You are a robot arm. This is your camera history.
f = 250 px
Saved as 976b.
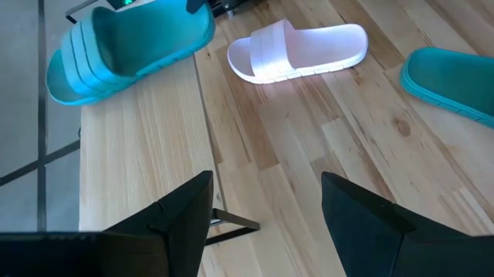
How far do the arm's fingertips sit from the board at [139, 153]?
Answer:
Approximately 26cm.
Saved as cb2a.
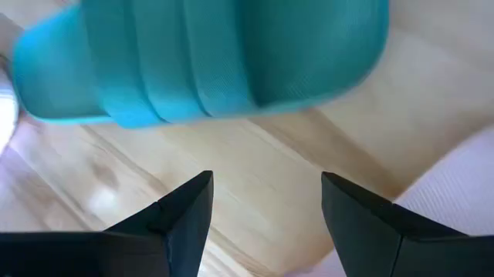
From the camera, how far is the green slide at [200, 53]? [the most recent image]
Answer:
Maybe 11cm.
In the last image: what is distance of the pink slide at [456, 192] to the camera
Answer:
12cm.
